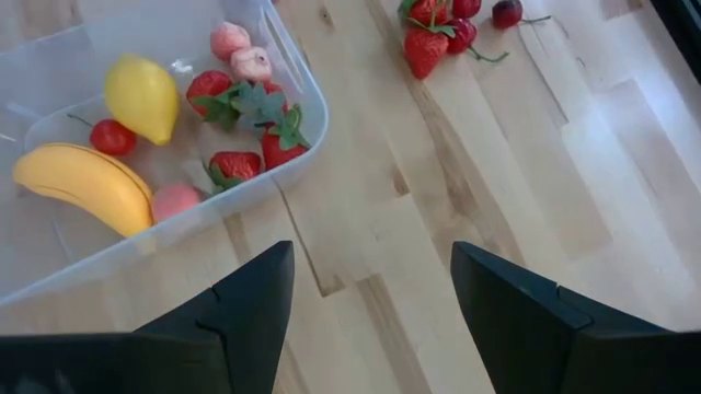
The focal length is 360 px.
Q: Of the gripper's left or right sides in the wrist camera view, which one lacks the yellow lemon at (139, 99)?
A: Right.
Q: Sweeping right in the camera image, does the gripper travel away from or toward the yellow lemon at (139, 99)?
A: Away from.
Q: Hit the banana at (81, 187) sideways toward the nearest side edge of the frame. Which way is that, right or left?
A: Left.
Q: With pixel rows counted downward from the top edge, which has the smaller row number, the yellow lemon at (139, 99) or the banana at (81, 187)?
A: The yellow lemon.
